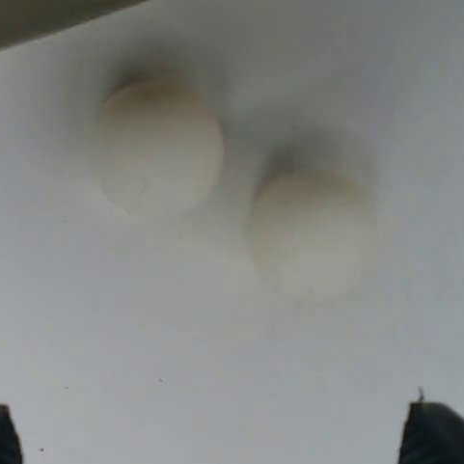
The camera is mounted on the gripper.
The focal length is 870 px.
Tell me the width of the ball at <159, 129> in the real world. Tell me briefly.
Around 3.6 centimetres across.
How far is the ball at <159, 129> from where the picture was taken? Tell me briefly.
The ball at <159, 129> sits about 23.9 centimetres away.
